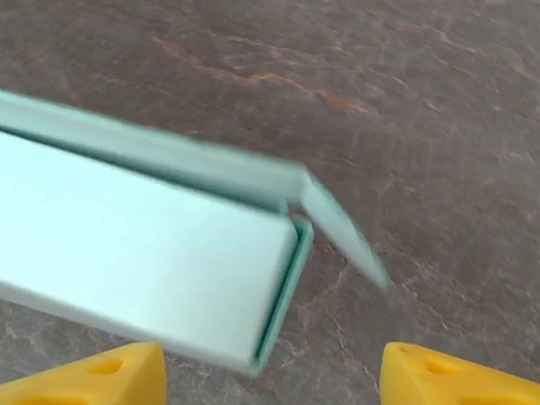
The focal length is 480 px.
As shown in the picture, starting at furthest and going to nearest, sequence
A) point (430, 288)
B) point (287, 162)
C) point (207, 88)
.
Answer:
point (207, 88) → point (287, 162) → point (430, 288)

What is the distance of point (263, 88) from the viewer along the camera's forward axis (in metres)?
0.35

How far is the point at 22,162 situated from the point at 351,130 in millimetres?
233

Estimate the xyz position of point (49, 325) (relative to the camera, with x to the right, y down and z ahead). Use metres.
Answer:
(-0.127, 0.071, 0.279)

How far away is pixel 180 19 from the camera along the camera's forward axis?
392 mm

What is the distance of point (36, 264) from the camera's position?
12.8 centimetres

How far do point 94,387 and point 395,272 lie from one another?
0.23 meters

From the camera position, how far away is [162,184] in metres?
0.13

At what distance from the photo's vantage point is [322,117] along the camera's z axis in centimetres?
33.3

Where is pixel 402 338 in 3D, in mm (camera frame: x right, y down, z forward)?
(71, 73, 260)

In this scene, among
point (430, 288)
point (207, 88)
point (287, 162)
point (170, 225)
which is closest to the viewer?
point (170, 225)

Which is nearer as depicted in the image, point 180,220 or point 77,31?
point 180,220

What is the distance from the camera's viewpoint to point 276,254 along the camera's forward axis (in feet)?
0.42

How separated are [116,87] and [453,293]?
27.4 cm

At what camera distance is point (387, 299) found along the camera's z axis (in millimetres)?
271

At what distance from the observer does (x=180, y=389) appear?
0.26m

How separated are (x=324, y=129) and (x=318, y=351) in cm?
14.7

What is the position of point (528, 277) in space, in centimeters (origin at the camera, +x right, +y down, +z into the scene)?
(14.5, 4.2, 27.0)

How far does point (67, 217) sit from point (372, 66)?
0.28 metres

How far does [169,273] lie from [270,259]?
0.03m

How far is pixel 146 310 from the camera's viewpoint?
0.13 m

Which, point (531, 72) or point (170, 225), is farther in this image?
point (531, 72)
